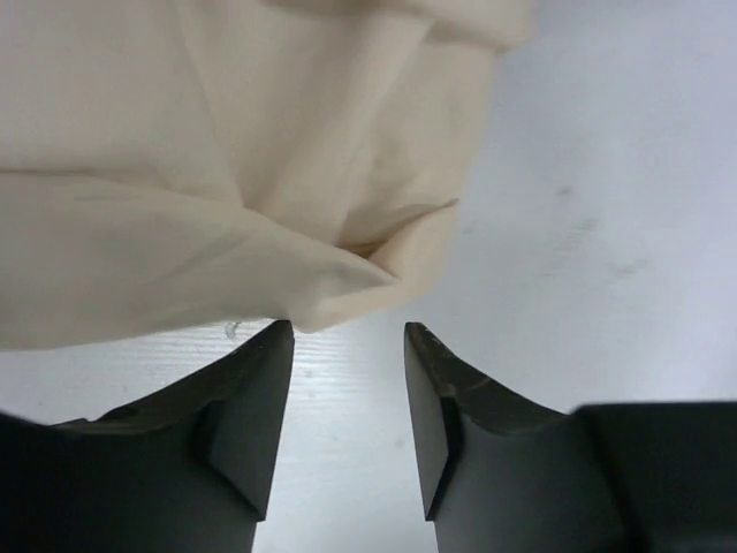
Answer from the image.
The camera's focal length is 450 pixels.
Input: Of point x=525, y=407 and the trousers at x=230, y=173, which has the smaller depth?
A) the trousers at x=230, y=173
B) point x=525, y=407
Output: B
Input: Do you think point x=517, y=249 or point x=347, y=227 is closer to the camera?
A) point x=517, y=249
B) point x=347, y=227
Output: B
Input: quick check: point x=565, y=40 or point x=661, y=63 closer to cam?
A) point x=565, y=40
B) point x=661, y=63
Output: A
